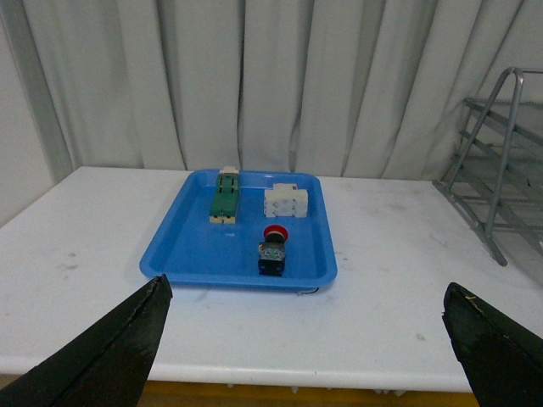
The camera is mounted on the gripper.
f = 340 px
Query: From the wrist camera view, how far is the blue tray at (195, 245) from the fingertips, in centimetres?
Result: Approx. 44.9 centimetres
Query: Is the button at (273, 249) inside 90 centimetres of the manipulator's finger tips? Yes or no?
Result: Yes
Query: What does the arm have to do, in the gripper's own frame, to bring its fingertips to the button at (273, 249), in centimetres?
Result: 0.5 centimetres to the left, 21.9 centimetres down, 30.6 centimetres forward
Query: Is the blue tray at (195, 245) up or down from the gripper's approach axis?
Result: Down
